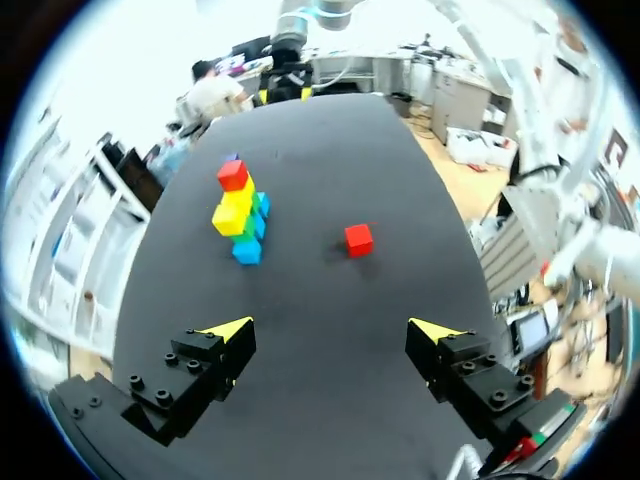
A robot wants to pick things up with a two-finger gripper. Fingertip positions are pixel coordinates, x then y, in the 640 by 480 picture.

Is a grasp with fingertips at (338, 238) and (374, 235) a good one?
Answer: Yes

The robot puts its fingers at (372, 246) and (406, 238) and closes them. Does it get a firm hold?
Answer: No

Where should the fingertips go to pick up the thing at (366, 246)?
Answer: [[339, 248], [375, 240]]

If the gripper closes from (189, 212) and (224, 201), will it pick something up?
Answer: No

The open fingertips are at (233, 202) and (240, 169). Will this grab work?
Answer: Yes

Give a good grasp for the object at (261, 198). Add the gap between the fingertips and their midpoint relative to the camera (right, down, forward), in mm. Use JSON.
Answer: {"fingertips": [[215, 198], [256, 187]], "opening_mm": 62, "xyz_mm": [-127, -70, 257]}

